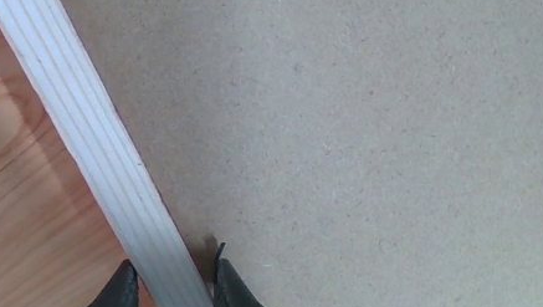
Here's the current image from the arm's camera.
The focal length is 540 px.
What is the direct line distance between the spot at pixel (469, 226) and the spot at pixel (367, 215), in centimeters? ~3.7 cm
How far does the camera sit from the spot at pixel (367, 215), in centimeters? ~16.7 cm
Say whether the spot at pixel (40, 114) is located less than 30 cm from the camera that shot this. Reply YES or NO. YES
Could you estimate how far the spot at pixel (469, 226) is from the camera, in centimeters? ~18.1 cm
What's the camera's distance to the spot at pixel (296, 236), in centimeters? ~16.1 cm
